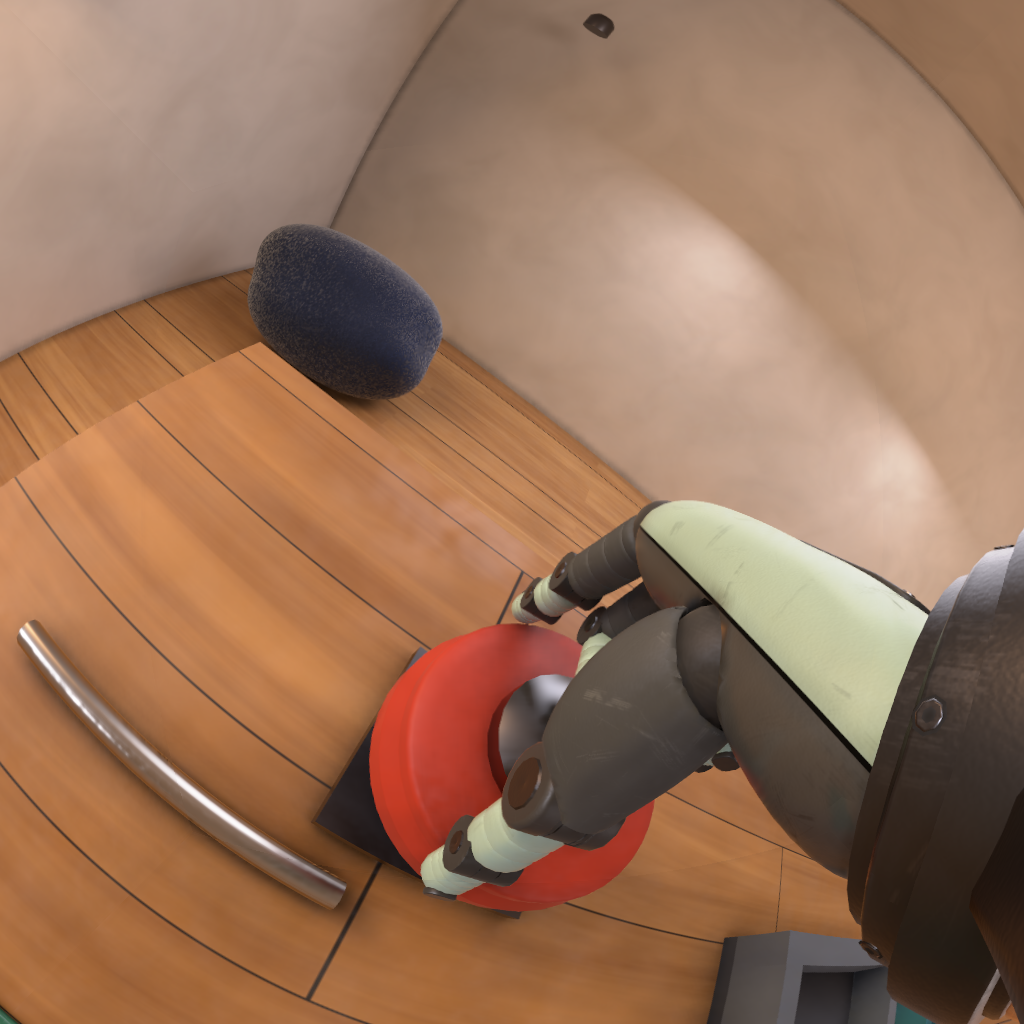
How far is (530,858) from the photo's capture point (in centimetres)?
8.9

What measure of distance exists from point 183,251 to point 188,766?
180.9 cm

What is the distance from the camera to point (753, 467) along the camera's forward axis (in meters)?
1.943

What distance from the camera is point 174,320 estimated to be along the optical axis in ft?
4.034

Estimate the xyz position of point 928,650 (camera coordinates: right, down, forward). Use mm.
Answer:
(46, 15, 36)

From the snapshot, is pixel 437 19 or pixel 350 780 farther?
pixel 437 19

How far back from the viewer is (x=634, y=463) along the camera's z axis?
2136mm

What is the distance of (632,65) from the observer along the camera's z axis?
1179 mm

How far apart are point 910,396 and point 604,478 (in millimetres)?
1479

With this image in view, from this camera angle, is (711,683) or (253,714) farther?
(253,714)

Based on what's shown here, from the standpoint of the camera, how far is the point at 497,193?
164.3 cm

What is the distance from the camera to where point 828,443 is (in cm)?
175.2

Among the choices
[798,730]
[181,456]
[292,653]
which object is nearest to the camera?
[798,730]

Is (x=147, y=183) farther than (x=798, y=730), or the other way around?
(x=147, y=183)

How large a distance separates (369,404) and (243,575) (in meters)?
1.402

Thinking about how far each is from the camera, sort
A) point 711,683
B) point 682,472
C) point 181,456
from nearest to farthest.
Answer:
point 711,683, point 181,456, point 682,472

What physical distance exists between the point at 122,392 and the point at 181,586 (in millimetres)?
1260

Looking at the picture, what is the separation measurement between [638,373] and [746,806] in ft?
6.002

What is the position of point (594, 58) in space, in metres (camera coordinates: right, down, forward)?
(0.317, -1.741, 1.200)

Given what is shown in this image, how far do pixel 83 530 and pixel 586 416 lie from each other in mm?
2040

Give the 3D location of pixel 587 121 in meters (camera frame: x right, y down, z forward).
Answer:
(0.291, -1.505, 1.371)

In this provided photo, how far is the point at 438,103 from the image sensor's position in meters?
1.458

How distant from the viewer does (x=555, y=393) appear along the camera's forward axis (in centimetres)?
207.4
